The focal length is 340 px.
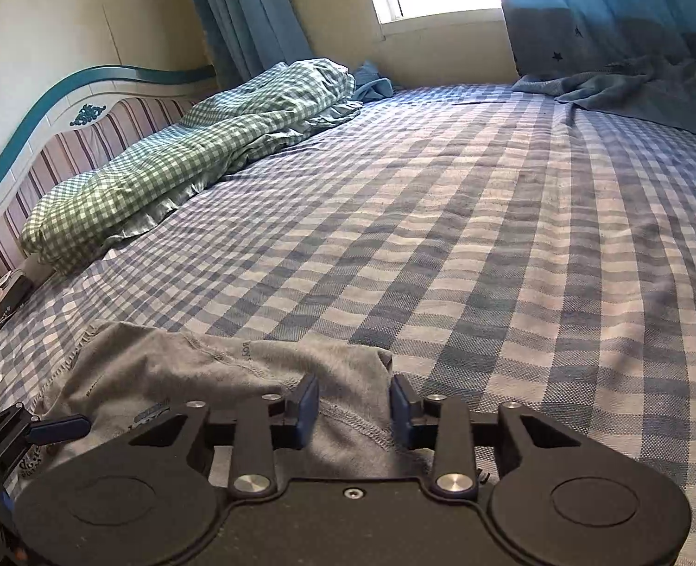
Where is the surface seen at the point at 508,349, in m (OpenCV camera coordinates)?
(0.092, 0.037, 0.183)

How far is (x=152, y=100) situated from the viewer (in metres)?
1.168

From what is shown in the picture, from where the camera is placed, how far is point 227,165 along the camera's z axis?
0.705m

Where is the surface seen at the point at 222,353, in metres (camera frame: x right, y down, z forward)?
(-0.079, 0.044, 0.204)

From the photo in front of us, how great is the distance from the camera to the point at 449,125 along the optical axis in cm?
59.5

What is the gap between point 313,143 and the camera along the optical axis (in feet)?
2.343

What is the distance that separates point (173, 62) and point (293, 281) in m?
1.583

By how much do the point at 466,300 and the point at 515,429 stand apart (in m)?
0.161

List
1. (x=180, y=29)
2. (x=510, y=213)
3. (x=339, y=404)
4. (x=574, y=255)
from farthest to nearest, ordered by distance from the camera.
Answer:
1. (x=180, y=29)
2. (x=510, y=213)
3. (x=574, y=255)
4. (x=339, y=404)

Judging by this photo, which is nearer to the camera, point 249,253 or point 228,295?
point 228,295

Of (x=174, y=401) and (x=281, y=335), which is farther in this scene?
(x=281, y=335)

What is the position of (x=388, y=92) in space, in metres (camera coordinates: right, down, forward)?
(0.136, -0.657, 1.064)

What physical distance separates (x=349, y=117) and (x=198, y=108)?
0.535 m

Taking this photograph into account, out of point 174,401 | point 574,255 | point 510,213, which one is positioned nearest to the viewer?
point 174,401

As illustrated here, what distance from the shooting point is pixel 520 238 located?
264 millimetres

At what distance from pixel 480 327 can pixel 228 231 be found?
0.359 metres

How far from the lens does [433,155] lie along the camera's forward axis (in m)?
0.469

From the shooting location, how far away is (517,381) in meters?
0.164

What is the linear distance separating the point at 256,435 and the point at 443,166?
1.405 feet

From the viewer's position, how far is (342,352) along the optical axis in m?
0.159

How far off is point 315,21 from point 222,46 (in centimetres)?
44.6

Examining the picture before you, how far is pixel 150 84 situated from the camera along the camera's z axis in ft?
3.760
